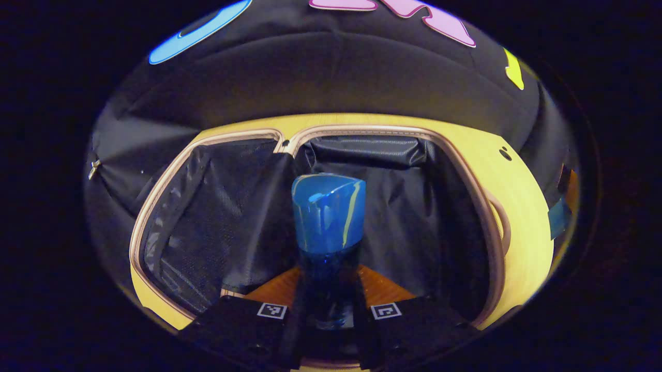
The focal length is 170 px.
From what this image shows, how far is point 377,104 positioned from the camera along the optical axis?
0.36 m

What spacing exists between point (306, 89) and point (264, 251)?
1.221 ft

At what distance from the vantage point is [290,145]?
214 mm

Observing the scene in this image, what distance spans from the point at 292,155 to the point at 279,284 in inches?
6.68

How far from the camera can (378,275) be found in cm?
10.8

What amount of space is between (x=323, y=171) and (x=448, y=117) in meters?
0.43

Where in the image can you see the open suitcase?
(154, 206)

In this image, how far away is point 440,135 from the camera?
0.661 feet

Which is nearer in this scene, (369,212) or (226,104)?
(369,212)

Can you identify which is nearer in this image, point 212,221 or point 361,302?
point 361,302

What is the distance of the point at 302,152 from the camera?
0.768 feet

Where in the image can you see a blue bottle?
(328, 221)

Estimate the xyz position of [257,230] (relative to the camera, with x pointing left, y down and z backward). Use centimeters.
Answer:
(6.4, 3.9, -12.7)

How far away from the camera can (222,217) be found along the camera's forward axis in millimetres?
160

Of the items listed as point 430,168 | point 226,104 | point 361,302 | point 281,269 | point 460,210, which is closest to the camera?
point 361,302

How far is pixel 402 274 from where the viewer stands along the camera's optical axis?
0.15 m

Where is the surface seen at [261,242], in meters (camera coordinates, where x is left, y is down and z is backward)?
(0.059, 0.049, -0.121)

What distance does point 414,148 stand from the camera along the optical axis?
0.23 metres

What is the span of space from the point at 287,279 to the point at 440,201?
0.21m
